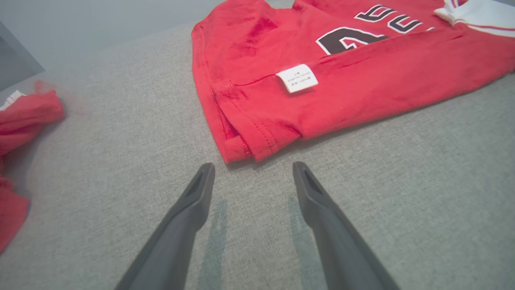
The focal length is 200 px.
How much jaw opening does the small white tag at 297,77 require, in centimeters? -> 2.6 cm wide.
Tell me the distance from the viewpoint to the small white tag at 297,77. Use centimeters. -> Looks like 17.0 cm.
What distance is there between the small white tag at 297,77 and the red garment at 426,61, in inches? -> About 5.0 in apart.
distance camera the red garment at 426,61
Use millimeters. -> The depth is 181 mm.
